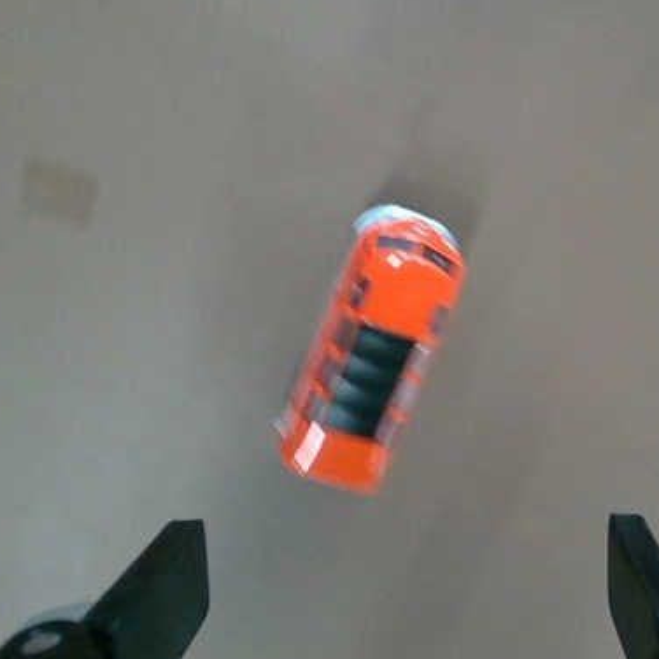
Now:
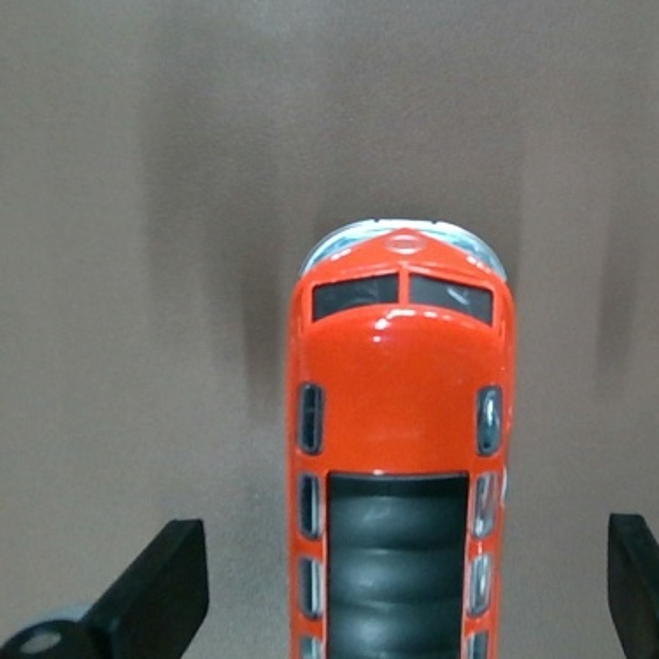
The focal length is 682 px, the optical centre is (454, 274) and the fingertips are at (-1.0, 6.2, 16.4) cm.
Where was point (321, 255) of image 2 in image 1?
[378, 219]
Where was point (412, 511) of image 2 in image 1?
[389, 346]
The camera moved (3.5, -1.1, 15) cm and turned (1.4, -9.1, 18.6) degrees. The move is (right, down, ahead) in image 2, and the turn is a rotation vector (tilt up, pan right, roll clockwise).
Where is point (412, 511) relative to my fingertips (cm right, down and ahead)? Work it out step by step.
Same point in image 1: (389, 346)
Lens distortion: small
Corrected for the turn = (389, 346) rotated by (-1.4, 9.1, -18.6) degrees = (525, 362)
Parallax in y = 362 - 511 = -149 px
Pixels from centre = 362 - 274 = 88 px
Depth = (focal length * move down - pixels from centre * move ahead) / parallax = (682 * (-1.1) - 88 * 15) / (-149) = (-750.2 - 1320) / (-149) = -2070.2 / (-149) = 13.9 cm
Right of the camera = (x - centre x) * depth / focal length = (412 - 454) * 13.9 / 682 = -0.9 cm
Down from the camera = (y - centre y) * depth / focal length = (511 - 274) * 13.9 / 682 = 4.8 cm
Offset = (right, down, depth) - fingertips = (-0.9, 4.8, 13.9) - (-1.0, 6.2, 16.4) = (0.1, -1.4, -2.5) cm
Between the fingers? maybe
